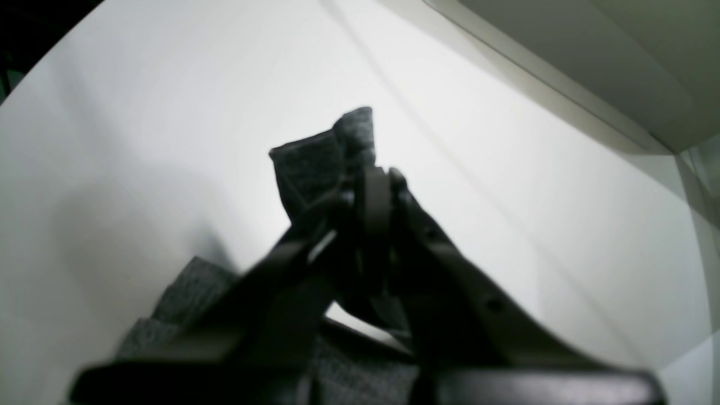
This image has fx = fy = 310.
- Tell me the distance from the viewpoint to the counter at (141, 113).
- Its depth is about 24.6 cm.
- how far away is the point at (215, 80) from the camera in this shot
- Approximately 28.2 cm.
- Please give distance of the counter at (141, 113) from the point at (684, 153).
- Roughly 95.6 cm.
- Calculate the distance from the point at (606, 320) to the point at (313, 94).
- 43.5 cm
- how far is it the point at (646, 365) to the point at (180, 232)
- It's about 53.3 cm.
- Which has the larger depth value, the point at (684, 153) or the point at (606, 320)?
- The point at (684, 153) is further away.
